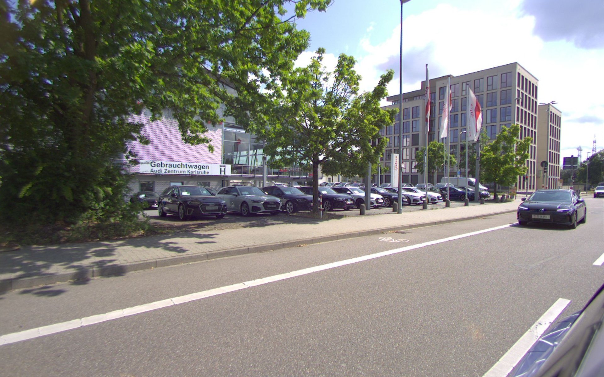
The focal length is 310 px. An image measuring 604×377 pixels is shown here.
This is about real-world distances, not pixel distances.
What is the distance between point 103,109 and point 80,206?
12.0 ft

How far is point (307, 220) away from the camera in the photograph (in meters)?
11.7

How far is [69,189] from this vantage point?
7896mm

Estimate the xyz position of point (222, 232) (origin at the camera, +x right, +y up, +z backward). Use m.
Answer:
(-2.12, -1.28, -8.79)

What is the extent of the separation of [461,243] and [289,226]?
196 inches

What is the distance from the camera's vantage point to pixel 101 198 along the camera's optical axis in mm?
7802

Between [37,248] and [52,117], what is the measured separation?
4.01m

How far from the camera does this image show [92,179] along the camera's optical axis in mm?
8243

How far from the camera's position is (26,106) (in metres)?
8.22

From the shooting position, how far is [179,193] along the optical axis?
13.2m

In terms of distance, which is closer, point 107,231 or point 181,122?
point 107,231

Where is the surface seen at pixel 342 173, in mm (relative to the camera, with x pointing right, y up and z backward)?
(2160, 520, -15102)

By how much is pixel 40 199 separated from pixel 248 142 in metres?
25.1

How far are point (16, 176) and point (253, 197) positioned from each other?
811 centimetres

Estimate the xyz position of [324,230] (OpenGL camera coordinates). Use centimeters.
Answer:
(83, -135, -964)

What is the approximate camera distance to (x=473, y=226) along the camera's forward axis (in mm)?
11811

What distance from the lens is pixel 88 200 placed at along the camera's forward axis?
25.9ft

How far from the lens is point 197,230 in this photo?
8863 millimetres

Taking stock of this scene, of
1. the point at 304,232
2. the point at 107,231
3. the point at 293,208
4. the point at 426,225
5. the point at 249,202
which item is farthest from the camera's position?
the point at 293,208

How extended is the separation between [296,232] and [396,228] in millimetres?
4087

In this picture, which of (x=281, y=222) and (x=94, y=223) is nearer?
(x=94, y=223)

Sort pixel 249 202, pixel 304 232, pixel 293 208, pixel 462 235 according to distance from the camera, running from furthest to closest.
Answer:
pixel 293 208, pixel 249 202, pixel 462 235, pixel 304 232

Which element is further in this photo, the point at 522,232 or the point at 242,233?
the point at 522,232
